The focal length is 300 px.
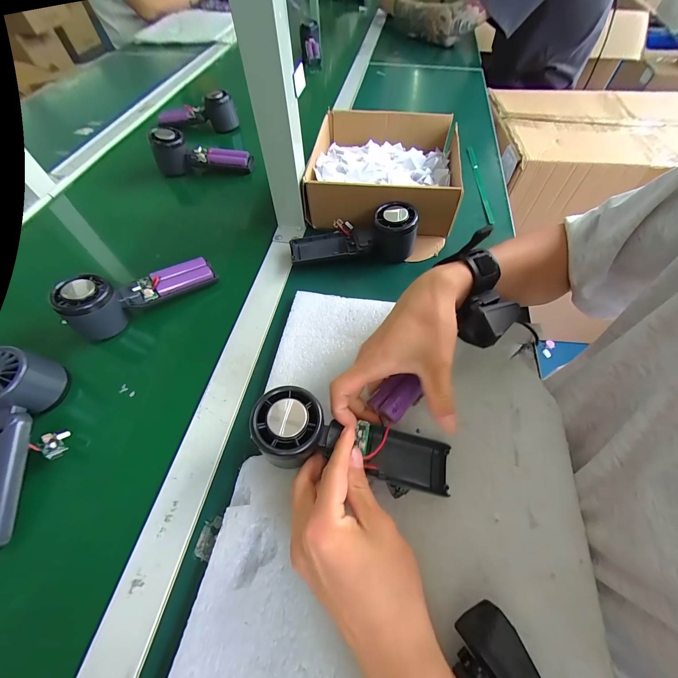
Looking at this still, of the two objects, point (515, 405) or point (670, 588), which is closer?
point (670, 588)

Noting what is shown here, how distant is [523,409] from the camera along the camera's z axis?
285 millimetres

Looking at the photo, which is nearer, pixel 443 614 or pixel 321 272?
pixel 443 614

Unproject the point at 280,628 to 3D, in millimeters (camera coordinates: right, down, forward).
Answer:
(-40, 199, 208)

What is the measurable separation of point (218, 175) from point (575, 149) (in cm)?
87.7

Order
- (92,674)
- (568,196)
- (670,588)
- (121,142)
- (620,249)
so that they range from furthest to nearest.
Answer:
1. (568,196)
2. (121,142)
3. (620,249)
4. (92,674)
5. (670,588)

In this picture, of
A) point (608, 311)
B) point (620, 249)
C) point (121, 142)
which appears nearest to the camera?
point (620, 249)

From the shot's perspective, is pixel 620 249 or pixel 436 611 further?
pixel 620 249

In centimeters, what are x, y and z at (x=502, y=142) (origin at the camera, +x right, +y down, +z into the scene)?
(44.5, -53.5, 82.4)

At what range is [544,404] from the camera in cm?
28.7

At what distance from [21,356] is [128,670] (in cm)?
26.9

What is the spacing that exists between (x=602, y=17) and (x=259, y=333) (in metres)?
1.35

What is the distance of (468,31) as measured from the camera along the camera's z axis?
895 mm

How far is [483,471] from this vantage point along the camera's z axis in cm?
26.3

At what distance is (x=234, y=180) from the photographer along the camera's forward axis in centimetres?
54.5

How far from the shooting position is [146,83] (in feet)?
3.69

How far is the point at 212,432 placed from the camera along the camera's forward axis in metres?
0.29

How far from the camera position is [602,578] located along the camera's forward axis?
21.9cm

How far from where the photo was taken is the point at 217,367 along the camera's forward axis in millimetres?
325

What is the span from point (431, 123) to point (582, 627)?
2.066 feet

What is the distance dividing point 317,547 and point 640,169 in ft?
3.18

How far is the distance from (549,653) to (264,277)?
1.377ft

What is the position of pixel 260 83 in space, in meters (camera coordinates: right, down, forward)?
(-0.077, -0.253, 0.299)
